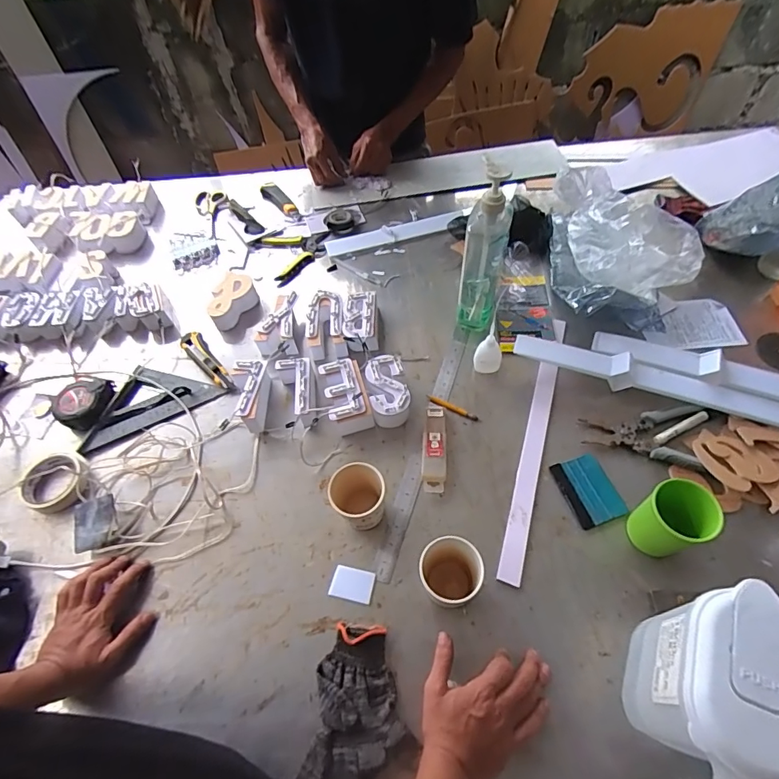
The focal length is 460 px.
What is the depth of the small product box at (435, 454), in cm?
69.6
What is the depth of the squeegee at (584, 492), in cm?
65.2
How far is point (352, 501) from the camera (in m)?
0.586
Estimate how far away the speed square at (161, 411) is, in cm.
78.2
